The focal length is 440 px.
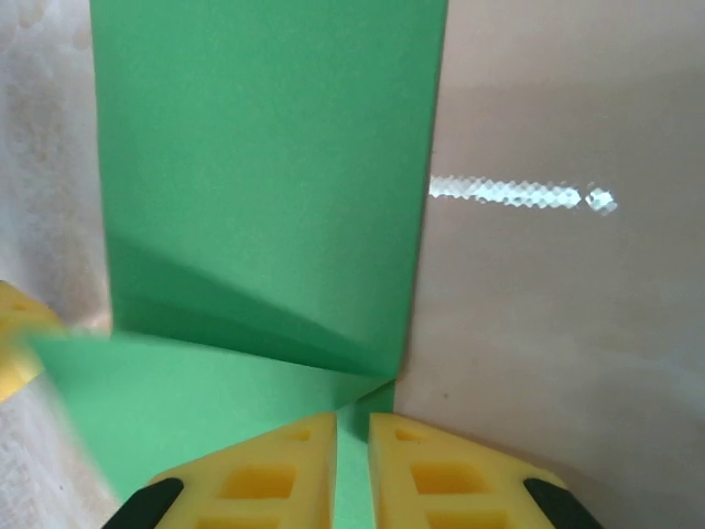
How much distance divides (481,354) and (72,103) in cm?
14.5

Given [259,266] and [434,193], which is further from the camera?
[259,266]

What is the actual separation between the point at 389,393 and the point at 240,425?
51 millimetres

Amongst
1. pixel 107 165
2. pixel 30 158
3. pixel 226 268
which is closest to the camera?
pixel 226 268

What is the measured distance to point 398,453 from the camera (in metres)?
0.07

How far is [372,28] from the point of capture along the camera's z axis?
75 mm

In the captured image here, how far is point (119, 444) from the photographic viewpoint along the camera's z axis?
16.3 centimetres

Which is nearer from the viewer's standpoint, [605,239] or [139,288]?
[605,239]

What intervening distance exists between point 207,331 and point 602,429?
97mm

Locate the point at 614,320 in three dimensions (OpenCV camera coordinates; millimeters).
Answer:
(39, 8, 64)

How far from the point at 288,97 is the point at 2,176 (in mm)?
166

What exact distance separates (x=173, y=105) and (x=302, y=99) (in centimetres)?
4.3

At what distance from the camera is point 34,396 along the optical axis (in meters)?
0.22

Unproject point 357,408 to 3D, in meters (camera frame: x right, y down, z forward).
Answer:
(0.001, 0.030, 0.094)

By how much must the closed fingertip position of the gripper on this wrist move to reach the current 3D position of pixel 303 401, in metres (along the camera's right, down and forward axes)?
(-0.012, -0.004, 0.009)

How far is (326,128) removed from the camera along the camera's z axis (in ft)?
0.28

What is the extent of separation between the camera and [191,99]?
105 millimetres

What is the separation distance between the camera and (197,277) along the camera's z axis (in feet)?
0.39

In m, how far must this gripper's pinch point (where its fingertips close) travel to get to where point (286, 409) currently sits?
0.02

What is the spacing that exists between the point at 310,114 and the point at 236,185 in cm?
2.7

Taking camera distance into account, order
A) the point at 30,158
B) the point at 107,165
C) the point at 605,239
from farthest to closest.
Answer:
the point at 30,158, the point at 107,165, the point at 605,239

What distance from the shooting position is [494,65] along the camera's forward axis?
6.6 cm

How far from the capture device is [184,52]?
103 mm

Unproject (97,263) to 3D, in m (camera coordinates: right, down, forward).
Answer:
(-0.089, -0.002, 0.150)

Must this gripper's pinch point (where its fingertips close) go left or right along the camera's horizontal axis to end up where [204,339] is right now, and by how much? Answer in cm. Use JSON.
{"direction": "left", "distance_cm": 4.3}

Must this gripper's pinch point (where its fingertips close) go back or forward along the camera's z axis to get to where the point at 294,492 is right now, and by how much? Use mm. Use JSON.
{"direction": "back", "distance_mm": 32}

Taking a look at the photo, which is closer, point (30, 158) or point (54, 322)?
point (54, 322)
